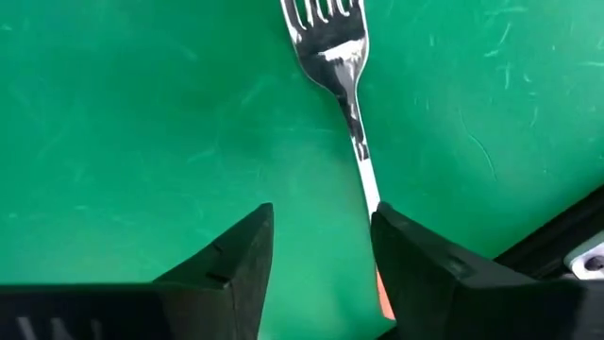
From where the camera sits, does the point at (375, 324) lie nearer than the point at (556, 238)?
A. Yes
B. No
B

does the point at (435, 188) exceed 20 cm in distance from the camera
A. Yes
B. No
B

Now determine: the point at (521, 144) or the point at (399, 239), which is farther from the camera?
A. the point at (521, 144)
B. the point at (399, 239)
A

